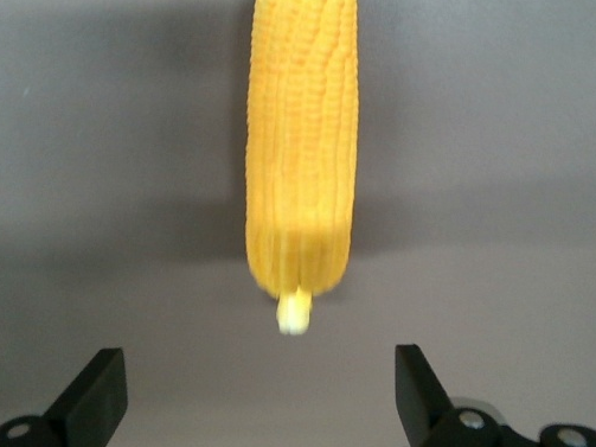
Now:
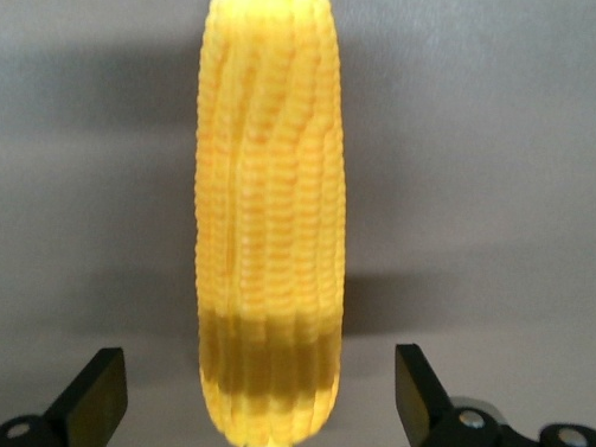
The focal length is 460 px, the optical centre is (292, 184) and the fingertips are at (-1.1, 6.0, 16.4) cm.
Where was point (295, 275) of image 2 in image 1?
[321, 162]
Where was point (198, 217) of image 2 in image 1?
[250, 123]
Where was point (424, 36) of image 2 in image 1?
out of view
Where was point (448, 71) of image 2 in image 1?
[439, 17]
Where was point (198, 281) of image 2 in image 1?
[248, 172]
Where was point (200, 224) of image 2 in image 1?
[252, 128]
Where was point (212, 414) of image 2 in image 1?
[254, 272]
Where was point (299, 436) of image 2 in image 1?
[318, 290]
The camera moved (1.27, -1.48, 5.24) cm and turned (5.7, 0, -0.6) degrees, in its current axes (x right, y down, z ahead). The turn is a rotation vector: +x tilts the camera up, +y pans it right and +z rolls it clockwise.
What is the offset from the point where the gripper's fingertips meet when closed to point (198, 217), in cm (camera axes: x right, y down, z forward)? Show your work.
Match in image 1: (250, 123)
Lens distortion: small
With the camera's turn undone = (250, 123) rotated by (-5.7, 0, 0.6) degrees = (251, 169)
Disparity in x = 251 − 198 = 53 px
Pixels from centre = 251 − 292 = -41 px
Depth = (focal length × move right − pixels from centre × move ahead) ÷ disparity = (460 × 1.27 − (-41) × 5.24) ÷ 53 = (584.2 − (-214.84)) ÷ 53 = 799.04 ÷ 53 = 15.1 cm
Right of the camera = (x − centre x) × depth ÷ focal length = (198 − 292) × 15.1 ÷ 460 = -3.1 cm
Down from the camera = (y − centre y) × depth ÷ focal length = (217 − 184) × 15.1 ÷ 460 = 1.1 cm
From the fingertips = (right, down, depth) − fingertips = (-3.1, 1.1, 15.1) − (-1.1, 6.0, 16.4) = (-2.0, -4.9, -1.3) cm
Between the fingers? no
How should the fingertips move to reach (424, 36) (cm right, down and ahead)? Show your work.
Match in image 1: out of view, so can't triangulate
Depth ≈ 15.6 cm
Right of the camera = (x − centre x) × depth ÷ focal length = (424 − 292) × 15.6 ÷ 460 = 4.5 cm
Down from the camera = (y − centre y) × depth ÷ focal length = (36 − 184) × 15.6 ÷ 460 = -5.0 cm
From the fingertips = (right, down, depth) − fingertips = (4.5, -5.0, 15.6) − (-1.1, 6.0, 16.4) = (5.6, -11.0, -0.8) cm
Between the fingers? no
